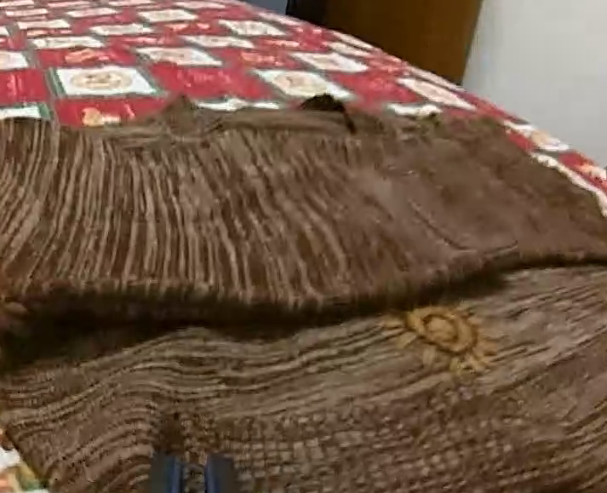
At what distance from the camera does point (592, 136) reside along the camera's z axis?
1.844 meters

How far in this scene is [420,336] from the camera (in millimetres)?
200

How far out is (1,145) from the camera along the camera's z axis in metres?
0.236

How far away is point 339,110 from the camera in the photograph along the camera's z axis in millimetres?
404

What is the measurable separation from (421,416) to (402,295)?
5.9 centimetres

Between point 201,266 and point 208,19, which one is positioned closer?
point 201,266

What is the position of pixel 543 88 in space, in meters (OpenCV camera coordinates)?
(1.049, -0.703, 2.002)

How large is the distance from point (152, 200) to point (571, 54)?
7.087ft

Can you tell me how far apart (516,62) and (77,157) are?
2.291 m

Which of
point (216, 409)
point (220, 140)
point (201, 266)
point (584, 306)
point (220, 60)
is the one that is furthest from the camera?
point (220, 60)

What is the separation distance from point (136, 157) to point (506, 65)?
2.271m

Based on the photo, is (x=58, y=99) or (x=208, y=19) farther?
(x=208, y=19)

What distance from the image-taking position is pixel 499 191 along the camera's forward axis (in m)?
0.342

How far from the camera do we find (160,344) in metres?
0.160

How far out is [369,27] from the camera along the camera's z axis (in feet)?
8.576

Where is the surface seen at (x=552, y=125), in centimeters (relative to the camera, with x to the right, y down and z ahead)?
(107.1, -54.3, 200.5)

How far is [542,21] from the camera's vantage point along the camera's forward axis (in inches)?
75.57

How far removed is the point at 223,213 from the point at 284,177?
0.161ft

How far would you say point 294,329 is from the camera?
0.606 ft

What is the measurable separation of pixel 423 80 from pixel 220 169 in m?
0.470

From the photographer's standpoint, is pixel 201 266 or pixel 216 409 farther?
pixel 201 266

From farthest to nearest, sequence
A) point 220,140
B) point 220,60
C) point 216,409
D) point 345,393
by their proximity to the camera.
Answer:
point 220,60, point 220,140, point 345,393, point 216,409

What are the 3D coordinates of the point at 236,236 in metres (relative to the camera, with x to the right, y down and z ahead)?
(-0.028, -0.004, 0.220)
